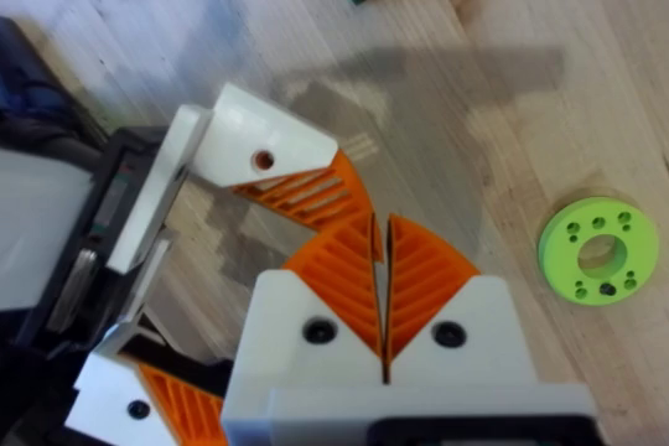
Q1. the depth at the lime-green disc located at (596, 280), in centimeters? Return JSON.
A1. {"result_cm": 35.9}

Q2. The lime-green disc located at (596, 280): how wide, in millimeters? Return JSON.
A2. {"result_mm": 90}

